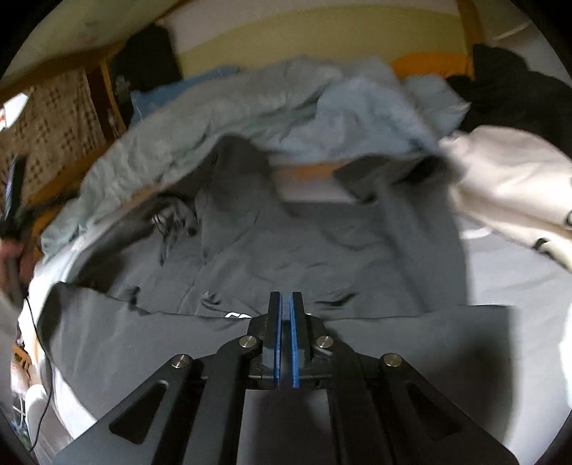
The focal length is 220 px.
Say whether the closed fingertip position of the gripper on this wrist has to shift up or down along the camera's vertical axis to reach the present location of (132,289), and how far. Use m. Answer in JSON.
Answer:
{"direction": "down", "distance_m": 0.030}

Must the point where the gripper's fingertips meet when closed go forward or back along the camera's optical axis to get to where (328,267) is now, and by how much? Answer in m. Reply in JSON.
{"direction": "forward", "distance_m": 0.070}

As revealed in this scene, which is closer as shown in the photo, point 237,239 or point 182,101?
point 237,239

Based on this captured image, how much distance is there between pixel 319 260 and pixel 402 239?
81 mm

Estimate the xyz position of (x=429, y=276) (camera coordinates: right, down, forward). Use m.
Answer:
(0.115, 0.028, 0.148)

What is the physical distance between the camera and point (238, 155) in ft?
1.389

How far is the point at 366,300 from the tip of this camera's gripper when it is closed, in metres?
0.069

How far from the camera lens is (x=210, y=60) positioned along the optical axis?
75.6 cm

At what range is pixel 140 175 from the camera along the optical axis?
607 mm

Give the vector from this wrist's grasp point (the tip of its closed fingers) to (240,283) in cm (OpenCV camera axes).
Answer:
(-4.7, 0.6, 8.4)

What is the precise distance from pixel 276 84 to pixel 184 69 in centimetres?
65.6

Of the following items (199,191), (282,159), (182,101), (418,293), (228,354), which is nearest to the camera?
(228,354)

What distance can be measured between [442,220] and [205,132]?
64.6 cm

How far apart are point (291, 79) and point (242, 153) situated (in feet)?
1.329

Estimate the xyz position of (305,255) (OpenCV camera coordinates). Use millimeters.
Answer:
(19, 14, 213)

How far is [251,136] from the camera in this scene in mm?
574

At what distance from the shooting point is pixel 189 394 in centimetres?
5.5

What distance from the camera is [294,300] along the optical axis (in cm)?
11.5

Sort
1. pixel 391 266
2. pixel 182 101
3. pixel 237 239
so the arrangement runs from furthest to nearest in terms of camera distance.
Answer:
pixel 182 101, pixel 237 239, pixel 391 266

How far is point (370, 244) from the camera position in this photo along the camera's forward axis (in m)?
0.204

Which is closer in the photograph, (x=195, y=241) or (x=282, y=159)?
(x=195, y=241)

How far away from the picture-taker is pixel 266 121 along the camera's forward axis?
581 millimetres

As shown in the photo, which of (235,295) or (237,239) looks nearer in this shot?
(235,295)

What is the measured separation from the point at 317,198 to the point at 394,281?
0.630 feet

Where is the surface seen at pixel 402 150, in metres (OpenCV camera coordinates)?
(0.253, -0.199, 0.402)

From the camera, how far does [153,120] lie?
0.627 m

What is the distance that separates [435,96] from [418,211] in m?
0.580
